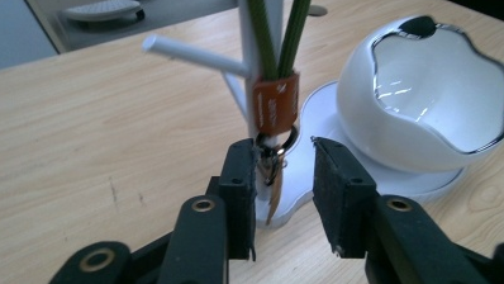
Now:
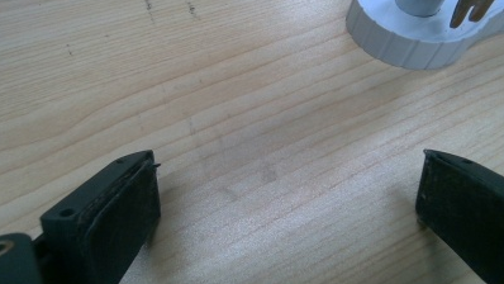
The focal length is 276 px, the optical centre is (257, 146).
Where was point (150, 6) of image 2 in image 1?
[115, 199]
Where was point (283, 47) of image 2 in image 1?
hidden
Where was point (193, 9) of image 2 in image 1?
[142, 198]
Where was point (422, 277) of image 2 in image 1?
out of view
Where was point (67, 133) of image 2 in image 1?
out of view
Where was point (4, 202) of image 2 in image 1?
out of view
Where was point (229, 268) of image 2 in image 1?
out of view
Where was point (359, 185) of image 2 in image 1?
out of view
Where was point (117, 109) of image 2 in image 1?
hidden
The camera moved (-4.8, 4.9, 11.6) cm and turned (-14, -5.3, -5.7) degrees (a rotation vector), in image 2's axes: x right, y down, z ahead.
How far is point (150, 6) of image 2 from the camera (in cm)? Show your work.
In image 1: (115, 199)
Lens distortion: small
Corrected for the turn = (115, 199) rotated by (14, 5.3, 5.7) degrees = (146, 118)
Shift in y = 118 - 6 = 112 px
Pixels from centre = 118 - 146 = -28 px
Depth = (focal length · move down - pixels from centre · move ahead) / shift = (276 · 4.9 - (-28) · 11.6) / 112 = (1352.4 - (-324.8)) / 112 = 1677.2 / 112 = 15.0 cm
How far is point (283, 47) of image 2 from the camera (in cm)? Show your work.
In image 1: hidden, so can't triangulate
Depth ≈ 13.4 cm
